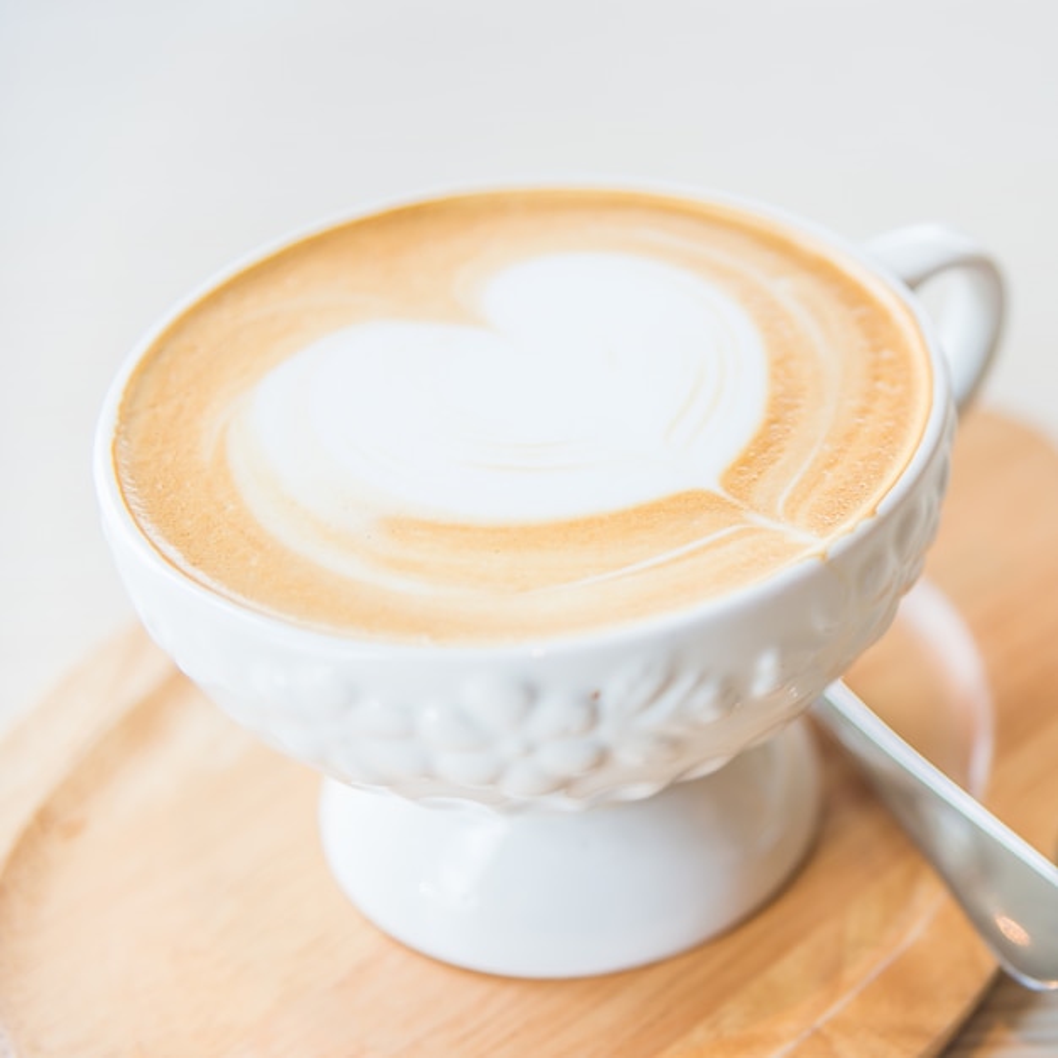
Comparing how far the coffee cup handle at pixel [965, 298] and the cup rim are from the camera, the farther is the coffee cup handle.
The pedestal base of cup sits 31.6 cm from the camera.
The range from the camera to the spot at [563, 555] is 28.0 cm.
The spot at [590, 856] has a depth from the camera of 31.6 cm.
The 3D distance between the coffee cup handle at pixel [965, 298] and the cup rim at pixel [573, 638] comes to 11.6 cm.
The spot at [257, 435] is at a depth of 30.2 cm.
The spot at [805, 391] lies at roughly 30.5 cm from the camera.
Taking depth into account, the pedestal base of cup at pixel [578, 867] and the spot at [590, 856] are 0.2 cm apart.
